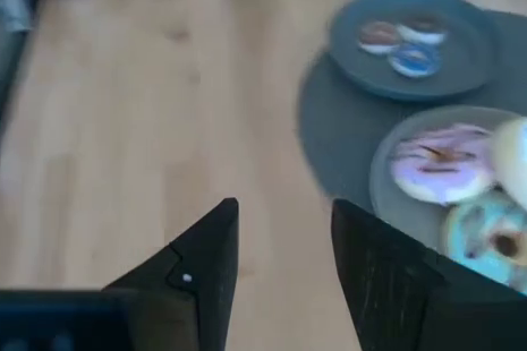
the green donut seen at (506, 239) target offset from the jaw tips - 175 millimeters to the right; 93 millimeters down; 137 millimeters forward
